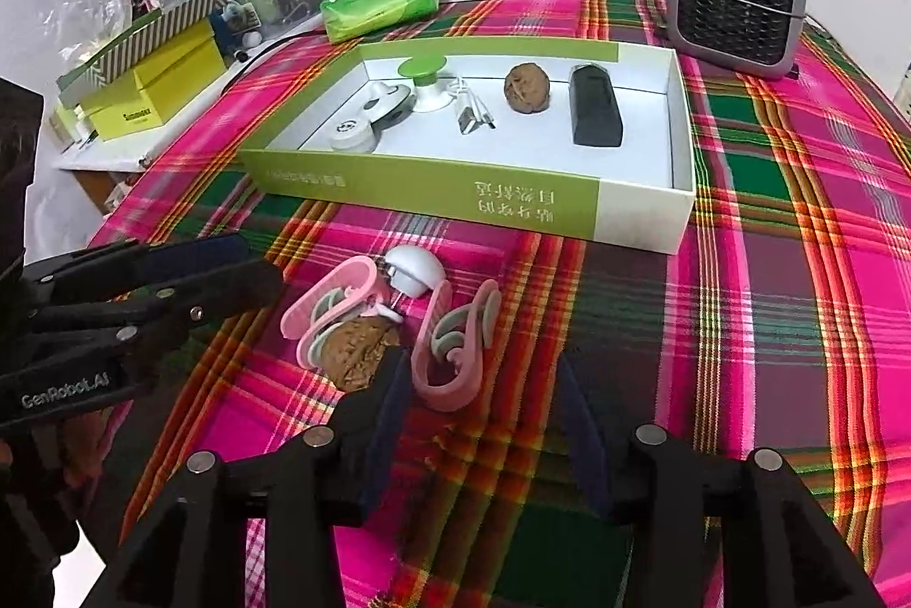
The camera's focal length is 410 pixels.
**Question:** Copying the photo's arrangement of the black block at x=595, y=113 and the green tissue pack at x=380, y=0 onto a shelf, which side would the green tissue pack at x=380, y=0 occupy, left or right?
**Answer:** left

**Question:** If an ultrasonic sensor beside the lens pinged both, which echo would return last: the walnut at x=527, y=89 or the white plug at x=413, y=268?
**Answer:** the walnut

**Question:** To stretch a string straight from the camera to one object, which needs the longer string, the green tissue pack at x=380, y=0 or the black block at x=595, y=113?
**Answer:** the green tissue pack

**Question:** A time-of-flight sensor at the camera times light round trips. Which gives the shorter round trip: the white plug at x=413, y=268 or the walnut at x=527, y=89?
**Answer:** the white plug

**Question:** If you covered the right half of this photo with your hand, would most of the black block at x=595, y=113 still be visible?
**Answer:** no

